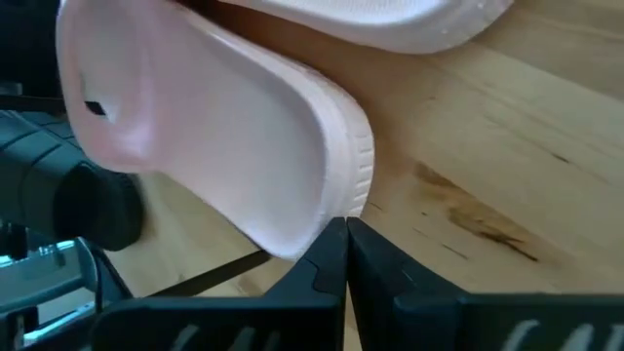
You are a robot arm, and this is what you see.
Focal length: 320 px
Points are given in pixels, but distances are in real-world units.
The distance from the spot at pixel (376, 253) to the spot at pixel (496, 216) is 57 millimetres.
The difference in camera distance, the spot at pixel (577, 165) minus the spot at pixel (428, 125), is -24 millimetres.
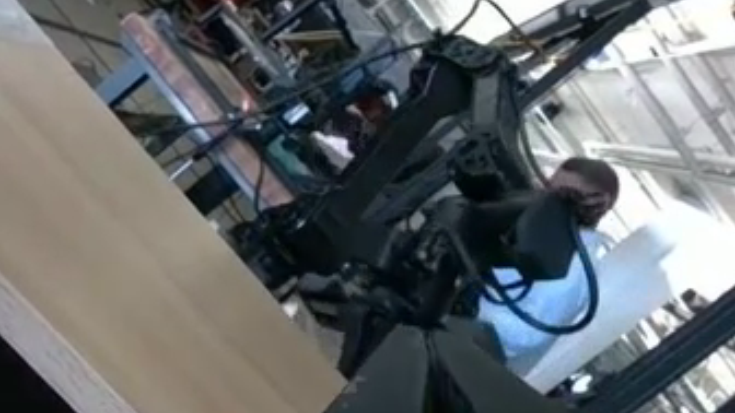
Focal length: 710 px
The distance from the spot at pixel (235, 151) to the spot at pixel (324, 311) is 1353 millimetres.
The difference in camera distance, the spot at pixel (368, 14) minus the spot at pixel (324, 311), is 4830 millimetres.
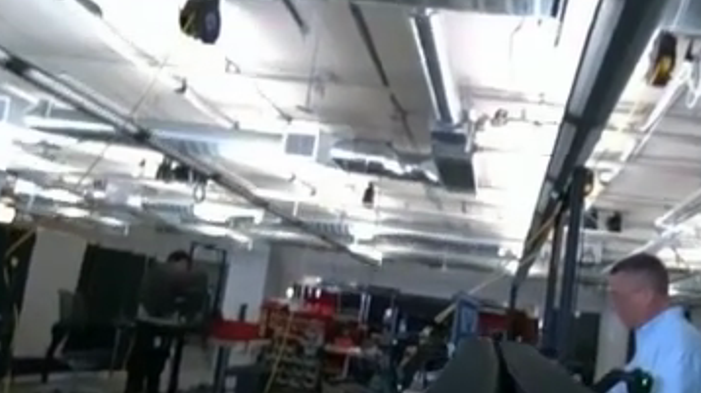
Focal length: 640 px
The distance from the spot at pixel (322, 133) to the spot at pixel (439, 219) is 1347 millimetres.
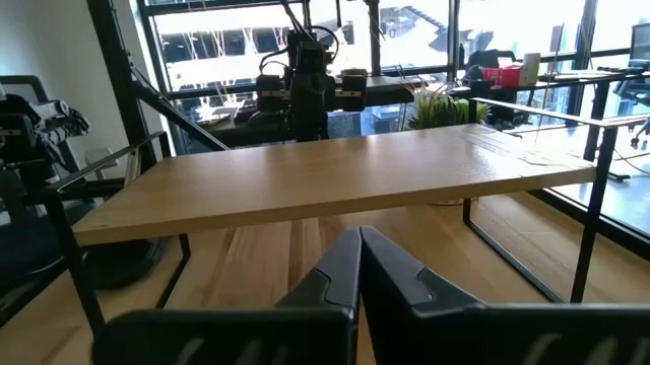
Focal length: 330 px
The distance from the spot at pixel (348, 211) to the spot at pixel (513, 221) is 339 millimetres.
